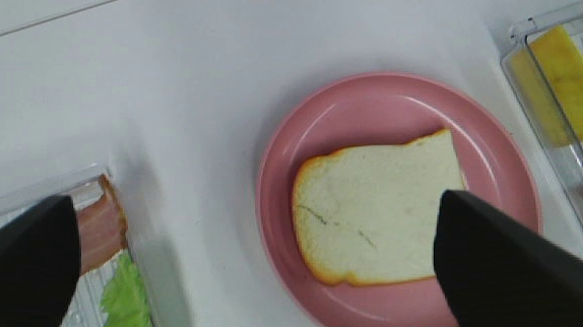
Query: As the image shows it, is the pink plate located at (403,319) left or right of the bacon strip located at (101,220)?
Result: right
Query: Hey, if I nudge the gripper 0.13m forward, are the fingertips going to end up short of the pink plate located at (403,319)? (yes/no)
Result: yes
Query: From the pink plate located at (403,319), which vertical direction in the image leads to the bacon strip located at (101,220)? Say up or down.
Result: up
